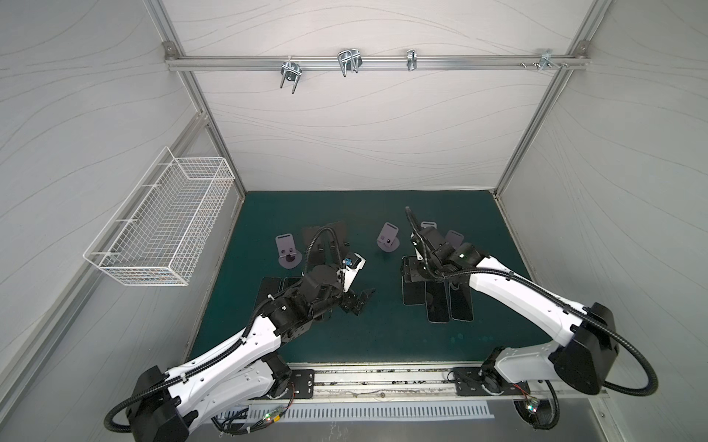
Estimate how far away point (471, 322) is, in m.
0.867
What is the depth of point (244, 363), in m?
0.486
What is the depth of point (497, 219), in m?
1.165
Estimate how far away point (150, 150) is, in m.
0.733
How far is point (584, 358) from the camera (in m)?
0.412
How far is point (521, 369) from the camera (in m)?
0.584
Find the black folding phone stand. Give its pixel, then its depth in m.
(312, 236), 0.957 m
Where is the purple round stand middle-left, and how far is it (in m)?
(288, 255), 0.969 m
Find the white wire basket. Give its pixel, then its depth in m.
(161, 233), 0.698 m
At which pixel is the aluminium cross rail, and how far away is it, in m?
(565, 62), 0.807 m
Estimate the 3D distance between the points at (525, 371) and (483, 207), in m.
0.759
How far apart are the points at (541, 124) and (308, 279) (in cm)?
99.6
